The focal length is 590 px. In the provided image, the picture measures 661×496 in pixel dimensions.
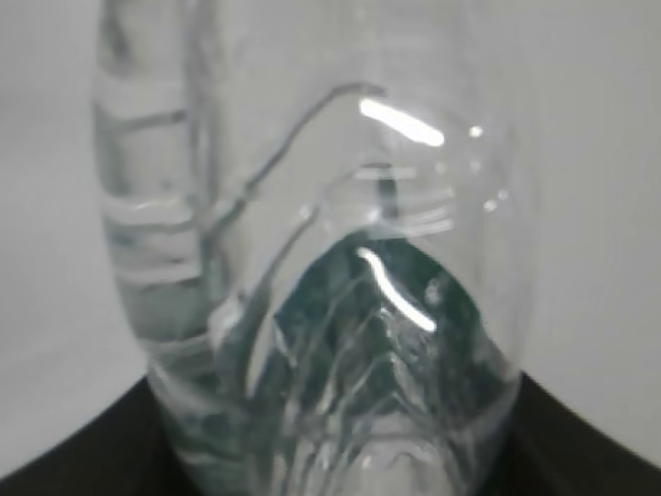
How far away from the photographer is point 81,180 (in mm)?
271

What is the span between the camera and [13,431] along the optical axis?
24.6 cm

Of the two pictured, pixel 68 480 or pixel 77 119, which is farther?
pixel 77 119

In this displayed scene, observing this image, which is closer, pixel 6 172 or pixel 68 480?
pixel 68 480

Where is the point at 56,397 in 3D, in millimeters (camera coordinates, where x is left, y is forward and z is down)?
(120, 267, 65)

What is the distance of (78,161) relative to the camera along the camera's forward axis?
0.880 feet

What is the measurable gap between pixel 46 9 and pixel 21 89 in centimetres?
3.8

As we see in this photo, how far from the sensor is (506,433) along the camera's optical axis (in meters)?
0.082

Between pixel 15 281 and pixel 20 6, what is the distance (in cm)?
10.9

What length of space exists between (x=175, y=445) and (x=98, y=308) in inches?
8.54

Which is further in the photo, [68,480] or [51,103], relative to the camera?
[51,103]

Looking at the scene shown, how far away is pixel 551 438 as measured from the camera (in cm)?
7.8

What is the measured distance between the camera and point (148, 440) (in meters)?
0.079

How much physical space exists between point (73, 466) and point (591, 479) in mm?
60

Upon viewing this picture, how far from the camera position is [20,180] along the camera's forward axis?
0.240 meters

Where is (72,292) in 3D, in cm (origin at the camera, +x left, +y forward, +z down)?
(11.6, 27.1, 2.0)

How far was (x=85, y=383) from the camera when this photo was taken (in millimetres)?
283

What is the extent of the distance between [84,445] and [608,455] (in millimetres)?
65

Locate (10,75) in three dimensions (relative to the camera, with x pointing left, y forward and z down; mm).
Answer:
(125, 232, -67)

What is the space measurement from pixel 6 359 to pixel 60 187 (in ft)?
0.242

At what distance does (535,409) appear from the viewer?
0.085 metres
